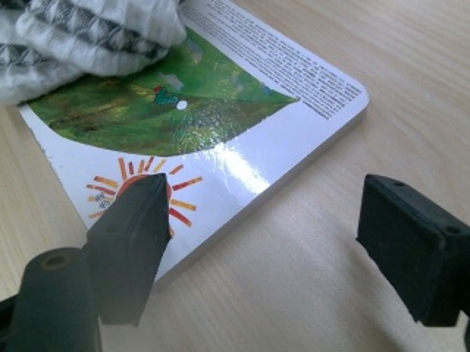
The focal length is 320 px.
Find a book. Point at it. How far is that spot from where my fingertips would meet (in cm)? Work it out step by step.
Where the fingertips would meet: at (260, 200), depth ≈ 11.2 cm
Book: at (219, 119), depth ≈ 14.1 cm
Forward = object depth - fingertip depth = 14.1 - 11.2 = 2.9 cm
Right of the fingertips ≈ -1.6 cm
Down from the fingertips ≈ -3.4 cm
Straight-line distance = √(forward² + right² + down²) = √(2.9² + (-1.6)² + (-3.4)²) = 4.7 cm
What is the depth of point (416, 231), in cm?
7.2
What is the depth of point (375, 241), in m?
0.09
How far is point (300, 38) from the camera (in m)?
0.18
